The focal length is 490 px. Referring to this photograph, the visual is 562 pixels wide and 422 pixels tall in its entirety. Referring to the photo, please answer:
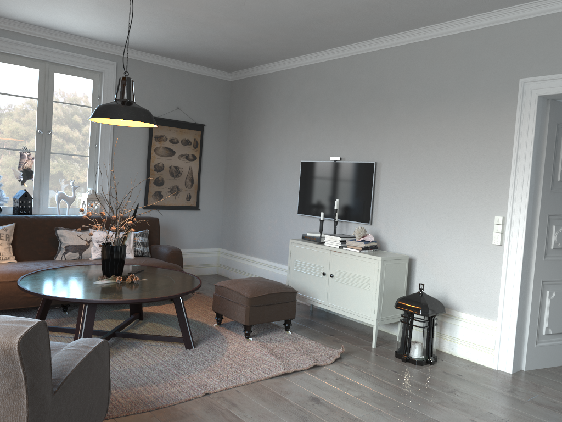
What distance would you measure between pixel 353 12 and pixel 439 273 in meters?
2.30

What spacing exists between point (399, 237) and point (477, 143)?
108 cm

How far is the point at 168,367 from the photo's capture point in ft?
10.7

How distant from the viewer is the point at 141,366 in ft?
10.7

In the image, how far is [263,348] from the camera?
371 centimetres

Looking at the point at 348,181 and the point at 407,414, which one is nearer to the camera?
the point at 407,414

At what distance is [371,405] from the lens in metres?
2.94

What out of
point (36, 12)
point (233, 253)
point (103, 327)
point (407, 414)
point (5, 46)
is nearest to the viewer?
point (407, 414)

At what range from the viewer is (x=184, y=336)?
364 cm

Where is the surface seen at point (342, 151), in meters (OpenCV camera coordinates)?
(0.63, -0.58, 5.04)

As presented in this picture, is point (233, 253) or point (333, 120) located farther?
point (233, 253)

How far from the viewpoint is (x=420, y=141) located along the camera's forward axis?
170 inches

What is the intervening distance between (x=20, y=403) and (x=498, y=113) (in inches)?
143

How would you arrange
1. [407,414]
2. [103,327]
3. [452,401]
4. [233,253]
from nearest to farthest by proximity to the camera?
[407,414], [452,401], [103,327], [233,253]

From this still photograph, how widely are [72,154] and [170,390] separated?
3475 mm

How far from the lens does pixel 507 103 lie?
3733 mm

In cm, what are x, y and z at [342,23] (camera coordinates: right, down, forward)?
(54, -162, 429)

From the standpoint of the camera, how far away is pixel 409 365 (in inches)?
145

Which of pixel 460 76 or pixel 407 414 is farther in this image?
pixel 460 76

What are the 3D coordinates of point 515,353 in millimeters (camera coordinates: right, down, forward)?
(1756, 1088, 3651)

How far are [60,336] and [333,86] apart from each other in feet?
11.5

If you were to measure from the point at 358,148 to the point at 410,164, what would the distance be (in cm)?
65

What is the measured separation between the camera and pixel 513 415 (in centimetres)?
294
